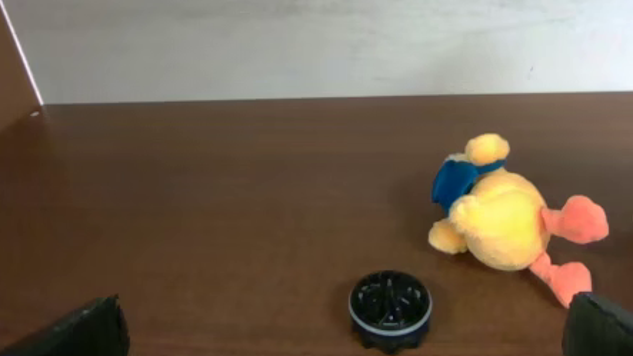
What is the depth value of point [105, 283]?
36.9cm
Are the camera and point [555, 353] separated by more than 10cm?
Yep
Is point [32, 96] less than 30cm from the camera?
Nope
Depth to point [240, 250], please.
38.3cm
Between point [565, 102] and point [197, 69], what's closest to the camera?
Point [565, 102]
